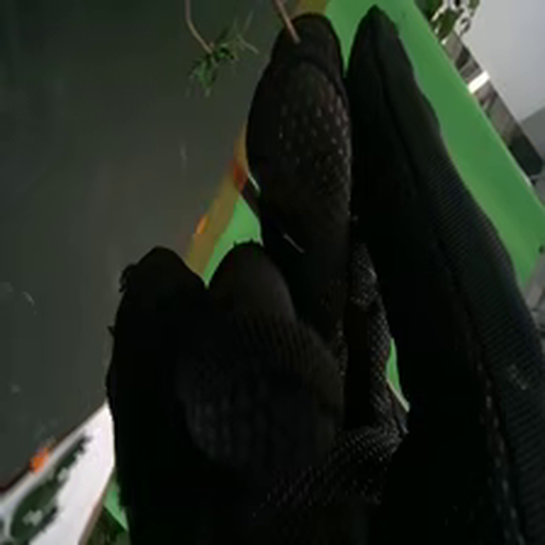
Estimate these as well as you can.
### Find the distance between the point at (71, 368) and the camera.
18.3 cm

### Is the point at (74, 417) nearer than 50 cm to the camera or not? Answer yes or no.
yes

### What is the distance between the camera and the point at (475, 171)?
112.8 cm

### Now find how far the point at (504, 149) is from the point at (74, 417).
150.1 cm

### Looking at this photo, what's the depth of the point at (463, 149)?
112.8 cm

### Which is nearer to us in this shot, the point at (52, 397) or the point at (429, 81)?
the point at (52, 397)

### What is the distance between the camera and the point at (504, 149)?
114.5 cm

### Distance between the point at (475, 171) and the point at (463, 149) please
7.2 cm

